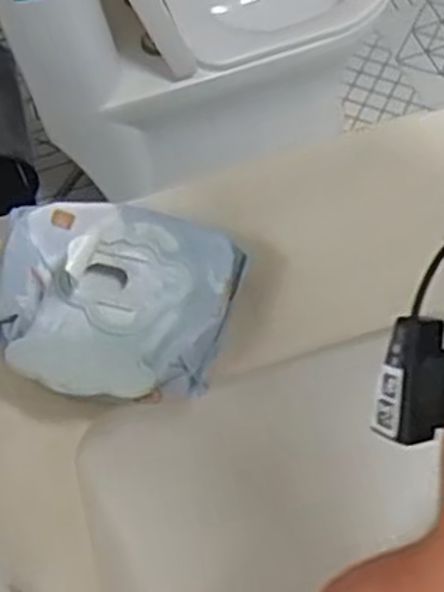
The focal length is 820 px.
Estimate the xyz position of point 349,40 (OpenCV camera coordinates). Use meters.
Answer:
(0.237, -0.474, 1.485)

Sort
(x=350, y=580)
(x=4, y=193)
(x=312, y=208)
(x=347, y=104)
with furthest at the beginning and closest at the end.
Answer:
(x=347, y=104) → (x=4, y=193) → (x=312, y=208) → (x=350, y=580)

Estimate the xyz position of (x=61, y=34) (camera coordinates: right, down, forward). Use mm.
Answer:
(-255, -414, 1250)

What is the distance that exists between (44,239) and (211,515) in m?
0.239

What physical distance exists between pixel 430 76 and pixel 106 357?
1.588 metres

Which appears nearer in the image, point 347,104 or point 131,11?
point 131,11

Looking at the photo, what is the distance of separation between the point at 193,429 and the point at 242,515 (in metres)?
0.072

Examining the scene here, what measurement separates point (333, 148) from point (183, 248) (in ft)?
0.544

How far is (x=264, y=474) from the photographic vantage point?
63.0cm

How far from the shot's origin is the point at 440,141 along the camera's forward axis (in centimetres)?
67.7

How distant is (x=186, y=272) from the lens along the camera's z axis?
23.84 inches

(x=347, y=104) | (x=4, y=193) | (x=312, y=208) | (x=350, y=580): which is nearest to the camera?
(x=350, y=580)

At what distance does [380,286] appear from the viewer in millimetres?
616

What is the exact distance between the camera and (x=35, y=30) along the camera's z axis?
122.5 centimetres

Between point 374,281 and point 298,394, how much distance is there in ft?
0.333

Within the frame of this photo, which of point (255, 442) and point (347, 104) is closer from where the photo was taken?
point (255, 442)

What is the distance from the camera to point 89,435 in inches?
23.83

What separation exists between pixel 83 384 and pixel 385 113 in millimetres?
1548

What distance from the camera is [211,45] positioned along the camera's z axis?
143.7 cm

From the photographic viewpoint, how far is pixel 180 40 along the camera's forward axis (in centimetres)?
143.4

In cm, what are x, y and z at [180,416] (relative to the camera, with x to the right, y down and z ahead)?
(-3.1, 8.8, 61.8)

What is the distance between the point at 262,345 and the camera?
0.602 meters

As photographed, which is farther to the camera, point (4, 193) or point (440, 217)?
point (4, 193)
